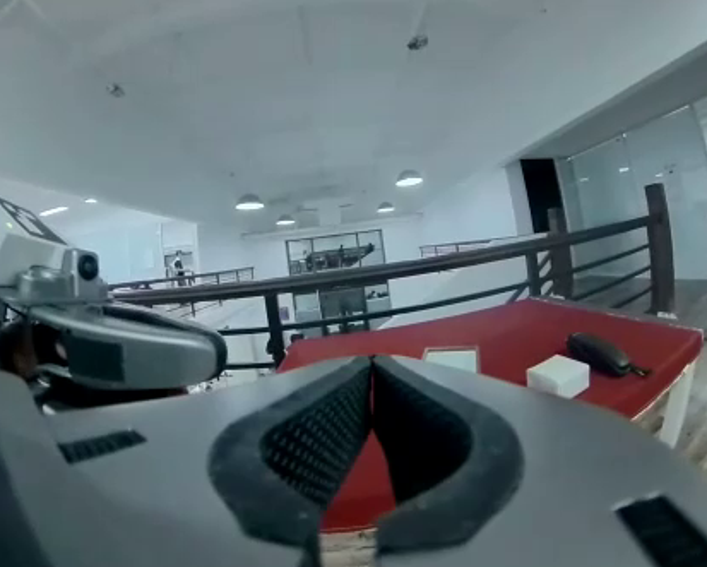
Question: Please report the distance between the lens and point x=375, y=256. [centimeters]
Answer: about 636.7 cm

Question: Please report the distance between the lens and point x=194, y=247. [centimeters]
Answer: about 551.0 cm

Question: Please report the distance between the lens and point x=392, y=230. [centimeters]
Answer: about 624.4 cm

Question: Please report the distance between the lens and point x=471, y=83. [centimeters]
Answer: about 308.5 cm

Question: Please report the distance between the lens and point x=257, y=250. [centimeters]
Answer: about 664.4 cm

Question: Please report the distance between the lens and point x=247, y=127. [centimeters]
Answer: about 361.0 cm

